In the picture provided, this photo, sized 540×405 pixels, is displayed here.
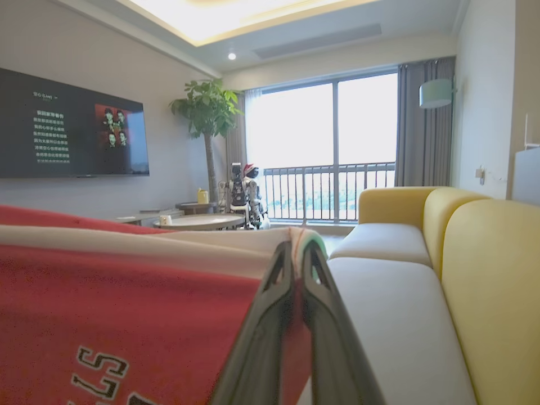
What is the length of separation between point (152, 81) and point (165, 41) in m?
0.469

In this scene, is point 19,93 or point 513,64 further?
point 19,93

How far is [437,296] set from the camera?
3.107 ft

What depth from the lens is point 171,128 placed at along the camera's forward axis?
10.493 feet

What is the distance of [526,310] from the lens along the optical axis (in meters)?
0.420

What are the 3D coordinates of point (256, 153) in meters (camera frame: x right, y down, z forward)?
(-0.175, -0.689, 3.963)

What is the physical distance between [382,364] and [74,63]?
2.982 metres

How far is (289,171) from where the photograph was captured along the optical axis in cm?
372.3

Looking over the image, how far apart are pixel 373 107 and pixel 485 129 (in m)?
1.684

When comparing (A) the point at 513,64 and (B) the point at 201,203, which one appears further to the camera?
(B) the point at 201,203

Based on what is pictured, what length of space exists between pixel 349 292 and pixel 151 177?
98.08 inches

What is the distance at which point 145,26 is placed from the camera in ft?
9.168

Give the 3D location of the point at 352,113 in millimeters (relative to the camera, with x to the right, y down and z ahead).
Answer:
(997, -1061, 3282)

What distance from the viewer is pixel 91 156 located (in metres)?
2.412

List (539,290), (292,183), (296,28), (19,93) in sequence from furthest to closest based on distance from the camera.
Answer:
1. (292,183)
2. (296,28)
3. (19,93)
4. (539,290)

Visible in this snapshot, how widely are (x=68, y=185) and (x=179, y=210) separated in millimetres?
916

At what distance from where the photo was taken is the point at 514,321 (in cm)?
45.2

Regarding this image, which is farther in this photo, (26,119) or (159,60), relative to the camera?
(159,60)

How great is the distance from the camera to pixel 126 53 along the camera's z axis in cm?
278.2

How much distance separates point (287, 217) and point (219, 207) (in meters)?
1.123

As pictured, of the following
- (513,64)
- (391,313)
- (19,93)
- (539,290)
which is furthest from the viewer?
(19,93)

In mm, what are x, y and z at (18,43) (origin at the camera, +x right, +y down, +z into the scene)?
(-1803, -1141, 2051)

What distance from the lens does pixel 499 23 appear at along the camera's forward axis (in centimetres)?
134.2
